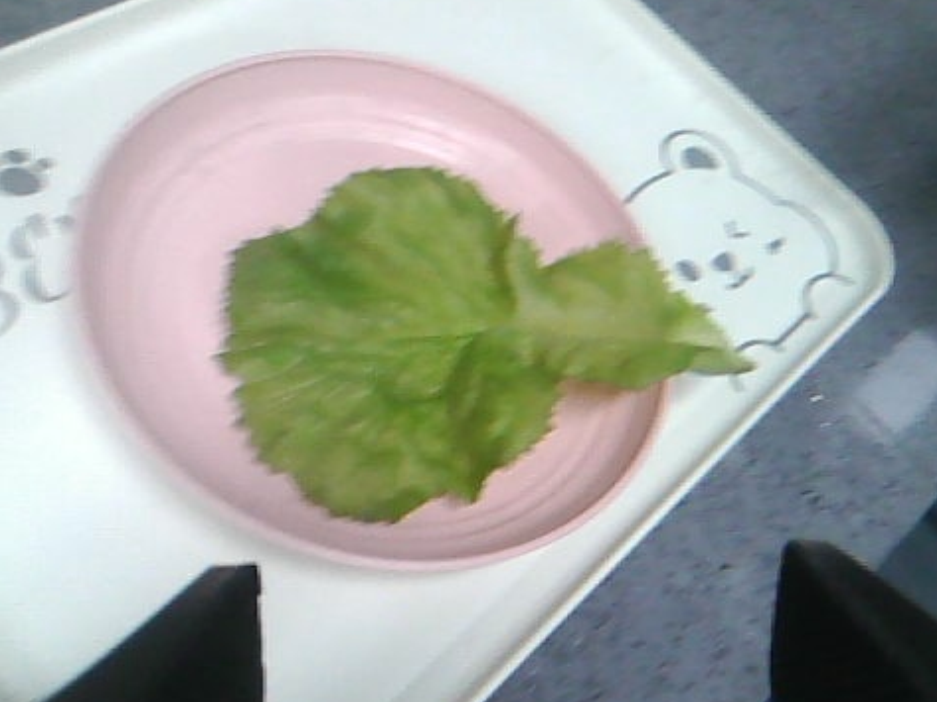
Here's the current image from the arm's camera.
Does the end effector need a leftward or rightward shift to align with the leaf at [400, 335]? Left.
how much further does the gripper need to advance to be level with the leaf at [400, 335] 203 mm.
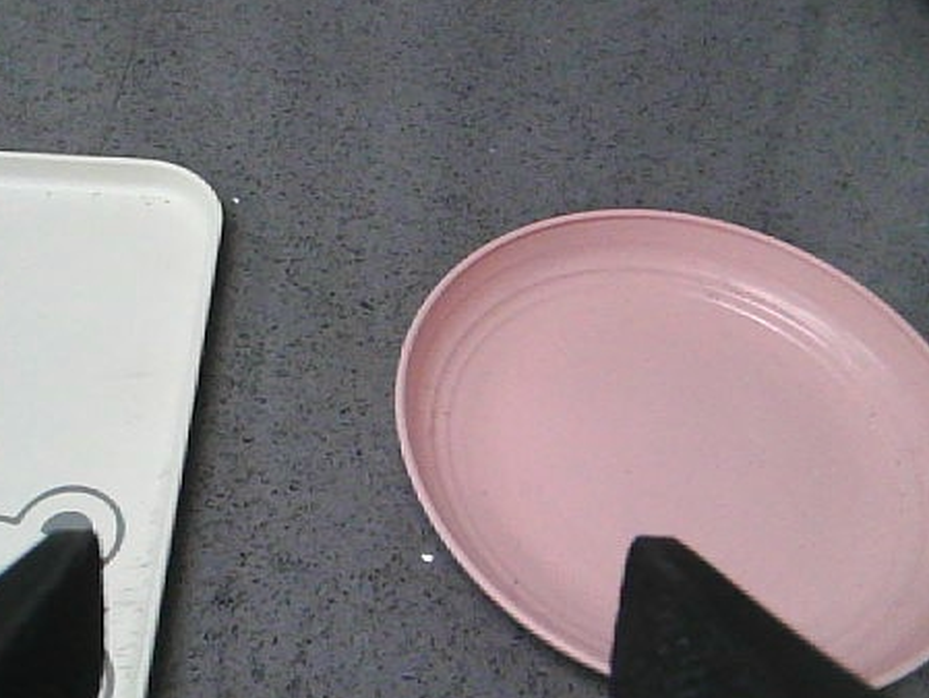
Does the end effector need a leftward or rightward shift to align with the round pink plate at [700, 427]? Right.
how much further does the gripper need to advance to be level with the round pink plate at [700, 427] 233 mm.
